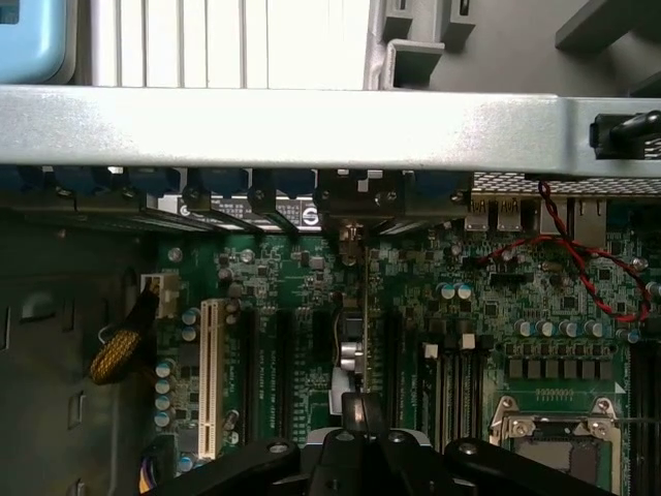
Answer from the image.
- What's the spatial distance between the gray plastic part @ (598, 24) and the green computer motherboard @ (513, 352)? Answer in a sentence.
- As the crow flies, the gray plastic part @ (598, 24) to the green computer motherboard @ (513, 352) is 19.0 centimeters.
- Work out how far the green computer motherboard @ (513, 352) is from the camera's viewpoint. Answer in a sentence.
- The distance from the camera to the green computer motherboard @ (513, 352) is 23.4 centimeters.
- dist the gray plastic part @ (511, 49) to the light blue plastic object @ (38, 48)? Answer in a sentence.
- The real-world distance between the gray plastic part @ (511, 49) and the light blue plastic object @ (38, 48) is approximately 27.2 centimeters.
